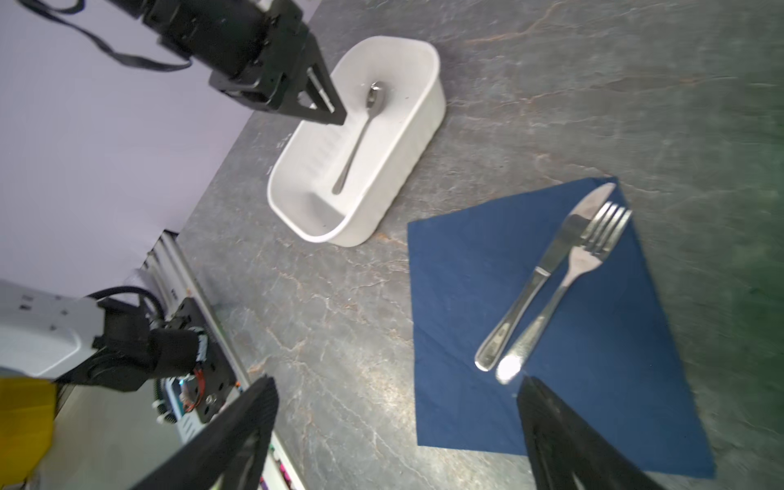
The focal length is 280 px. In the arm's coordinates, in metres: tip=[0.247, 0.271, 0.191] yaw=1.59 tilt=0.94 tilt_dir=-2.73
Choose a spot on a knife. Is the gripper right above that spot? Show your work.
Knife: at (567, 237)
Going straight down, the gripper lands at: (487, 366)
Offset right in the image ≈ 0.082 m
Offset up in the image ≈ 0.098 m
Image right, in the arm's axes = (cos(yaw), sin(yaw)) = (cos(1.59), sin(1.59)) = (-0.019, 1.000)
Image up, in the arm's axes = (-sin(yaw), cos(yaw)) = (-1.000, -0.019)
Move = offset right × image right + offset up × image up = 0.082 × (-0.019, 1.000) + 0.098 × (-1.000, -0.019) = (-0.100, 0.080) m
Goal = tip + move = (0.247, 0.271) + (-0.100, 0.080) = (0.147, 0.351) m
Length of the move = √((-0.100)² + 0.080²) = 0.128 m
Lined up (within 0.02 m)? 0.128 ≥ 0.02, so no
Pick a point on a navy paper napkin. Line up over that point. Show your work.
Navy paper napkin: at (605, 358)
Going straight down, the gripper lands at: (487, 366)
Offset right in the image ≈ 0.087 m
Offset up in the image ≈ 0.006 m
Image right, in the arm's axes = (cos(yaw), sin(yaw)) = (cos(1.59), sin(1.59)) = (-0.019, 1.000)
Image up, in the arm's axes = (-sin(yaw), cos(yaw)) = (-1.000, -0.019)
Move = offset right × image right + offset up × image up = 0.087 × (-0.019, 1.000) + 0.006 × (-1.000, -0.019) = (-0.008, 0.087) m
Goal = tip + move = (0.247, 0.271) + (-0.008, 0.087) = (0.239, 0.358) m
Length of the move = √((-0.008)² + 0.087²) = 0.087 m
Lined up to begin with (within 0.02 m)? 0.087 ≥ 0.02, so no
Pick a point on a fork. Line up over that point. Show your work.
Fork: at (600, 237)
Going straight down, the gripper lands at: (487, 366)
Offset right in the image ≈ 0.105 m
Offset up in the image ≈ 0.095 m
Image right, in the arm's axes = (cos(yaw), sin(yaw)) = (cos(1.59), sin(1.59)) = (-0.019, 1.000)
Image up, in the arm's axes = (-sin(yaw), cos(yaw)) = (-1.000, -0.019)
Move = offset right × image right + offset up × image up = 0.105 × (-0.019, 1.000) + 0.095 × (-1.000, -0.019) = (-0.097, 0.103) m
Goal = tip + move = (0.247, 0.271) + (-0.097, 0.103) = (0.150, 0.374) m
Length of the move = √((-0.097)² + 0.103²) = 0.141 m
Lined up to begin with (within 0.02 m)? 0.141 ≥ 0.02, so no
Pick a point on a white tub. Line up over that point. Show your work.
White tub: at (415, 111)
Going straight down, the gripper lands at: (487, 366)
Offset right in the image ≈ -0.032 m
Offset up in the image ≈ 0.227 m
Image right, in the arm's axes = (cos(yaw), sin(yaw)) = (cos(1.59), sin(1.59)) = (-0.019, 1.000)
Image up, in the arm's axes = (-sin(yaw), cos(yaw)) = (-1.000, -0.019)
Move = offset right × image right + offset up × image up = -0.032 × (-0.019, 1.000) + 0.227 × (-1.000, -0.019) = (-0.226, -0.036) m
Goal = tip + move = (0.247, 0.271) + (-0.226, -0.036) = (0.021, 0.235) m
Length of the move = √((-0.226)² + (-0.036)²) = 0.229 m
Lined up to begin with (within 0.02 m)? 0.229 ≥ 0.02, so no
